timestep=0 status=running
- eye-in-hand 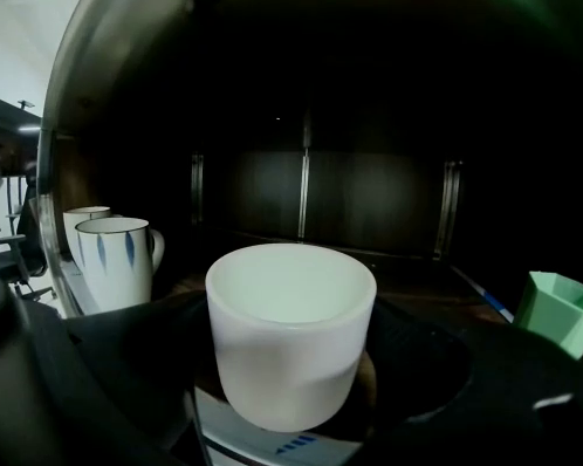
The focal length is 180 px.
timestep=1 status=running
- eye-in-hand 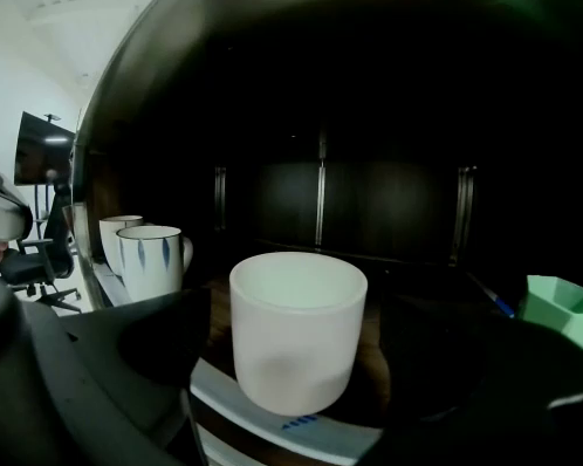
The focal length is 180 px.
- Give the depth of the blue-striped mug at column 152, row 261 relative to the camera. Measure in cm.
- 15.1 cm
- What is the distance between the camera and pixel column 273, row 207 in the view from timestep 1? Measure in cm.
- 51.9 cm
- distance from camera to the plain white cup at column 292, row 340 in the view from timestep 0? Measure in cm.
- 5.1 cm
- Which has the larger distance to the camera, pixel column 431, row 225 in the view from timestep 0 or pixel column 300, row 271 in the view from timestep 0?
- Pixel column 431, row 225 in the view from timestep 0
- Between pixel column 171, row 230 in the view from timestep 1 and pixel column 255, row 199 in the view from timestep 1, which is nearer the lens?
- Pixel column 171, row 230 in the view from timestep 1
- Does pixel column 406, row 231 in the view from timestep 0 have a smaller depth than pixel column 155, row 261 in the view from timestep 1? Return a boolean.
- False
